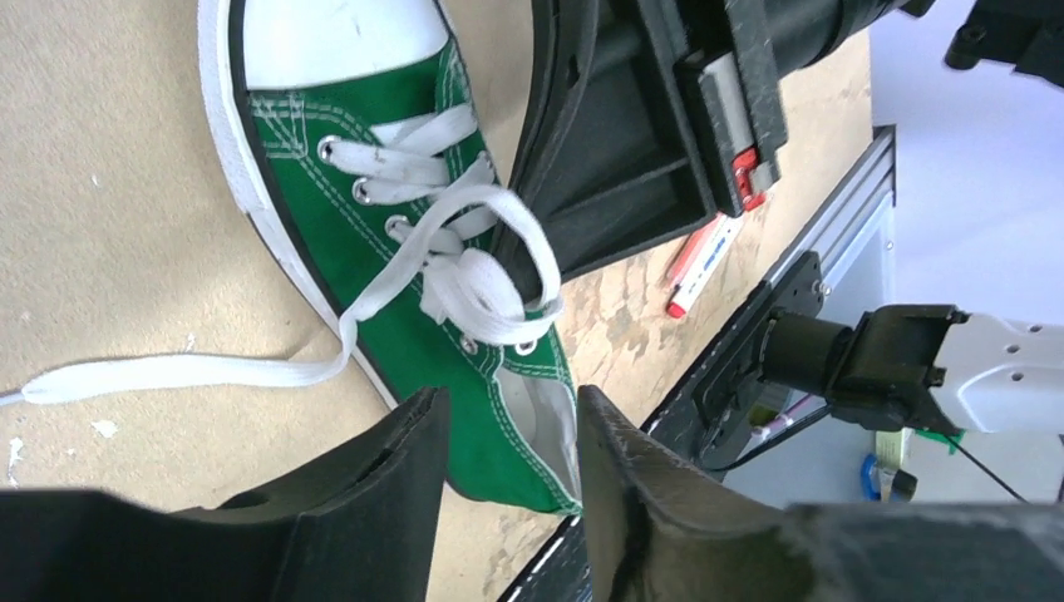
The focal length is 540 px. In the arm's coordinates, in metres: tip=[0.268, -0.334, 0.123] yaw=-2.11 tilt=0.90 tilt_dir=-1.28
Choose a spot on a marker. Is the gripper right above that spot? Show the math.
Marker: at (718, 243)
Spot straight below the gripper: (378, 334)
Error right in the image: about 0.263 m
Error up in the image: about 0.020 m
Image right, in the arm's axes = (cos(yaw), sin(yaw)) = (cos(-2.11), sin(-2.11)) = (-0.513, -0.858)
Image up, in the arm's axes = (-sin(yaw), cos(yaw)) = (0.858, -0.513)
Move = error right * image right + error up * image up = 0.263 * (-0.513, -0.858) + 0.020 * (0.858, -0.513) = (-0.118, -0.236) m
Target = tip + move = (0.268, -0.334) + (-0.118, -0.236) = (0.150, -0.570) m
Distance to move = sqrt((-0.118)^2 + (-0.236)^2) = 0.264 m
Lined up (within 0.02 m)? 0.264 >= 0.02, so no
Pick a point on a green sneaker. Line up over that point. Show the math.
Green sneaker: at (345, 128)
Spot straight below the gripper: (378, 334)
Error right in the image: about -0.016 m
Error up in the image: about 0.075 m
Image right, in the arm's axes = (cos(yaw), sin(yaw)) = (cos(-2.11), sin(-2.11)) = (-0.513, -0.858)
Image up, in the arm's axes = (-sin(yaw), cos(yaw)) = (0.858, -0.513)
Move = error right * image right + error up * image up = -0.016 * (-0.513, -0.858) + 0.075 * (0.858, -0.513) = (0.073, -0.025) m
Target = tip + move = (0.268, -0.334) + (0.073, -0.025) = (0.341, -0.359) m
Distance to move = sqrt(0.073^2 + (-0.025)^2) = 0.077 m
Lined up before the move (within 0.02 m)? 0.077 >= 0.02, so no
